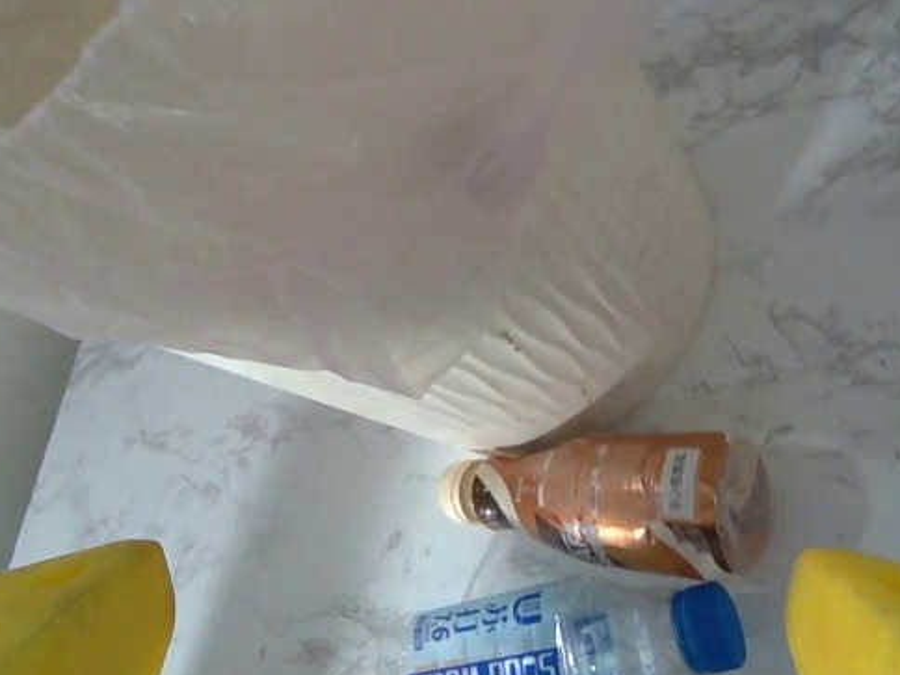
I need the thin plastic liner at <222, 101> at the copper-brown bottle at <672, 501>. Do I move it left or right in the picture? Right
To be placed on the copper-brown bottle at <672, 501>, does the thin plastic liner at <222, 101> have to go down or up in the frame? Down
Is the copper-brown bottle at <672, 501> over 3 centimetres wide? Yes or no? Yes
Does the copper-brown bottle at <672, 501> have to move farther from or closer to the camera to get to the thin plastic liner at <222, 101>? Closer
